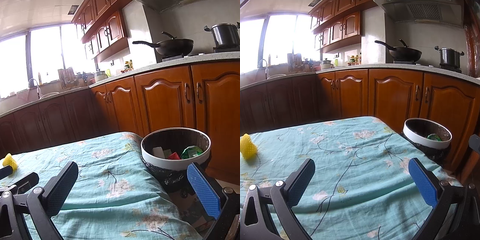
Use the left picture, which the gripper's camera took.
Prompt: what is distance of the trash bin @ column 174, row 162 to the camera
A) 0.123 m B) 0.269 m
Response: B)

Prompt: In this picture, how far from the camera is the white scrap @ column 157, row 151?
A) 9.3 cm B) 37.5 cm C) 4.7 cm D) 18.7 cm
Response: B)

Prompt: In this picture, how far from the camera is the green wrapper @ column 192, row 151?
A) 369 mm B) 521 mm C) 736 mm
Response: A)

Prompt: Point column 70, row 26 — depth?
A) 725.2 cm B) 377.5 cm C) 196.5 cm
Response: C)

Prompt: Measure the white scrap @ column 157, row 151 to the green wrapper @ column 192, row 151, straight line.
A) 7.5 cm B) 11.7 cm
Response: B)

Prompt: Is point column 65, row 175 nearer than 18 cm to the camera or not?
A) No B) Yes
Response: B)

